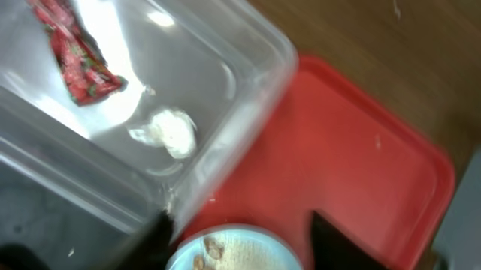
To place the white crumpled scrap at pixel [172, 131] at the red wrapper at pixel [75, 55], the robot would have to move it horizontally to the left in the image.
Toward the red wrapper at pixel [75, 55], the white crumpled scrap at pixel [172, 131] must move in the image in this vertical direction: up.
